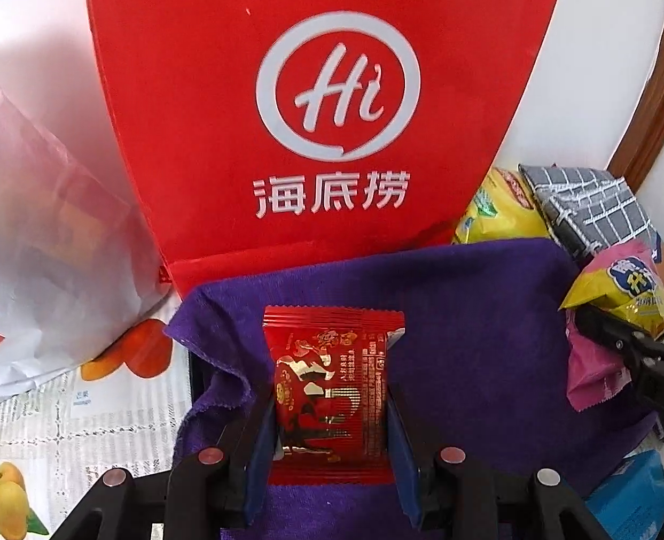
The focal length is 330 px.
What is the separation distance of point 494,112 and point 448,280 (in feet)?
0.452

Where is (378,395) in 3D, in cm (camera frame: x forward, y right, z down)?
(10.1, 1.5, 4.1)

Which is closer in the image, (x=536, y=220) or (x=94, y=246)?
(x=94, y=246)

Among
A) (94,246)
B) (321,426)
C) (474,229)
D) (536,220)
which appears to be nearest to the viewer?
(321,426)

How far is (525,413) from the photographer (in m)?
0.184

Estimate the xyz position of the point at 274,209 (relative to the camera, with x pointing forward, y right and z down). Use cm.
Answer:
(19.2, -3.4, -3.6)

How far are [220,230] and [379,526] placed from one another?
0.195m

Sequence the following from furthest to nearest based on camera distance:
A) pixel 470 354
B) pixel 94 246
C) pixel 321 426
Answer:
pixel 470 354
pixel 94 246
pixel 321 426

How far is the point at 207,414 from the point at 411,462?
0.116 metres

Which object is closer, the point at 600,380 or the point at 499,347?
the point at 600,380

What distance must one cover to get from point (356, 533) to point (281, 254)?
178 millimetres

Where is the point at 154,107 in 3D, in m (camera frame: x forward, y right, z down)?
(0.122, -0.080, -0.078)

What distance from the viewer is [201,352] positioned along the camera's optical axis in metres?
0.172

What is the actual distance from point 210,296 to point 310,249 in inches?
2.89

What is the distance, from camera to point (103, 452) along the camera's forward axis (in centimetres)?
14.8

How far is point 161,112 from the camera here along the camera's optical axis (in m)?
0.125

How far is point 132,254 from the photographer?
20.2 centimetres

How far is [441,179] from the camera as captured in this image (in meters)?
0.202

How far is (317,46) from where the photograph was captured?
0.408 ft

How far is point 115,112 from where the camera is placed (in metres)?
0.115

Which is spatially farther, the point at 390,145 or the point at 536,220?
the point at 536,220

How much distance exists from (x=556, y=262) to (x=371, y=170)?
210 millimetres

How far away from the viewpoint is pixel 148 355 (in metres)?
0.202
